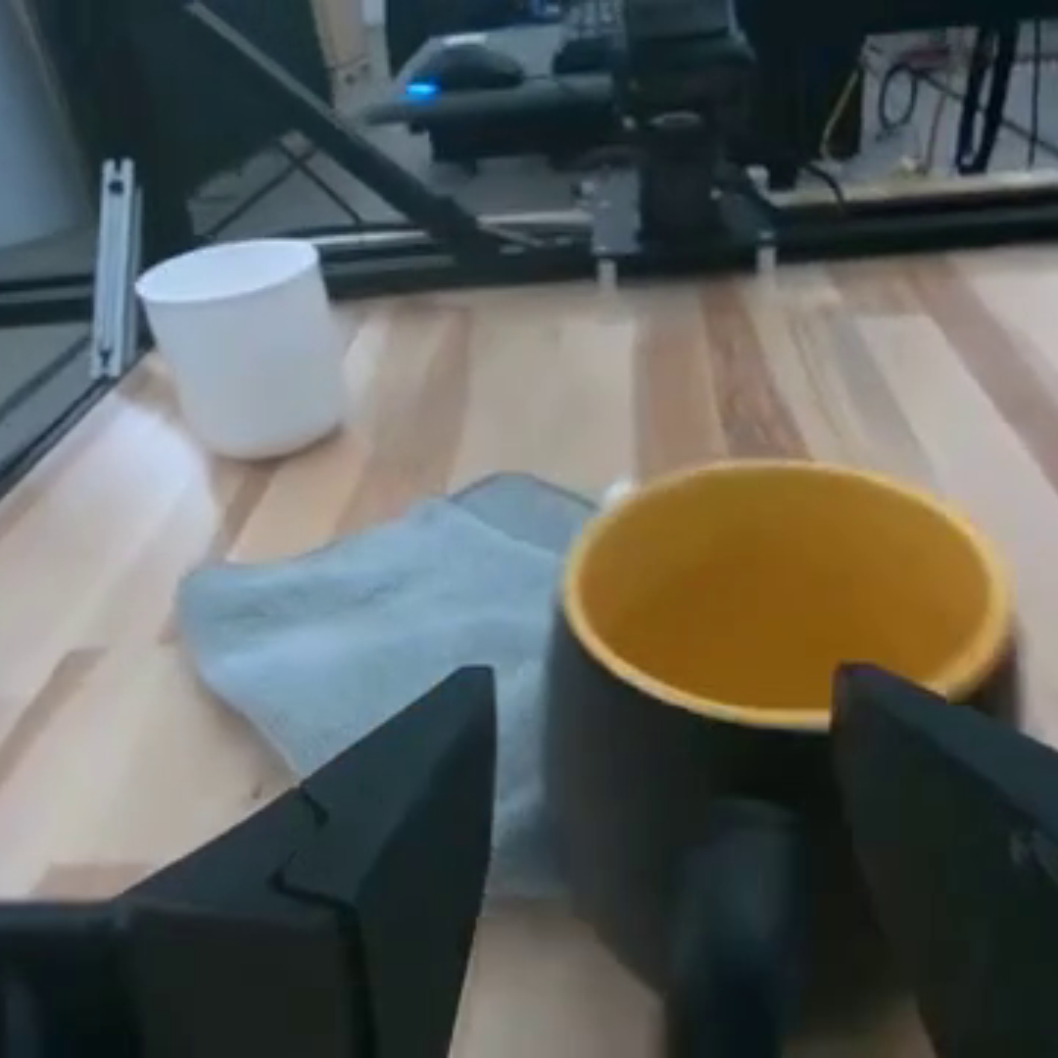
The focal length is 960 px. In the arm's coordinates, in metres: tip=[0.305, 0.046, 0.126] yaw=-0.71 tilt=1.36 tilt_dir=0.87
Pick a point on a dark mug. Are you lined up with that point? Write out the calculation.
Dark mug: at (762, 571)
Where the gripper would land if it went straight down: (666, 1030)
Offset right in the image: about 0.032 m
Offset up in the image: about 0.105 m
Image right, in the arm's axes = (cos(yaw), sin(yaw)) = (cos(-0.71), sin(-0.71)) = (0.758, -0.652)
Image up, in the arm's axes = (-sin(yaw), cos(yaw)) = (0.652, 0.758)
Move = offset right * image right + offset up * image up = 0.032 * (0.758, -0.652) + 0.105 * (0.652, 0.758) = (0.093, 0.059) m
New position = tip + move = (0.305, 0.046) + (0.093, 0.059) = (0.398, 0.105) m
Distance to move = sqrt(0.093^2 + 0.059^2) = 0.110 m
Lined up (within 0.02 m)? 0.110 >= 0.02, so no
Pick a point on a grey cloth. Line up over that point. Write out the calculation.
Grey cloth: at (324, 633)
Where the gripper would land if it went straight down: (666, 1030)
Offset right in the image: about -0.106 m
Offset up in the image: about 0.185 m
Image right, in the arm's axes = (cos(yaw), sin(yaw)) = (cos(-0.71), sin(-0.71)) = (0.758, -0.652)
Image up, in the arm's axes = (-sin(yaw), cos(yaw)) = (0.652, 0.758)
Move = offset right * image right + offset up * image up = -0.106 * (0.758, -0.652) + 0.185 * (0.652, 0.758) = (0.040, 0.209) m
New position = tip + move = (0.305, 0.046) + (0.040, 0.209) = (0.345, 0.255) m
Distance to move = sqrt(0.040^2 + 0.209^2) = 0.213 m
Lined up to begin with (within 0.02 m)? 0.213 >= 0.02, so no
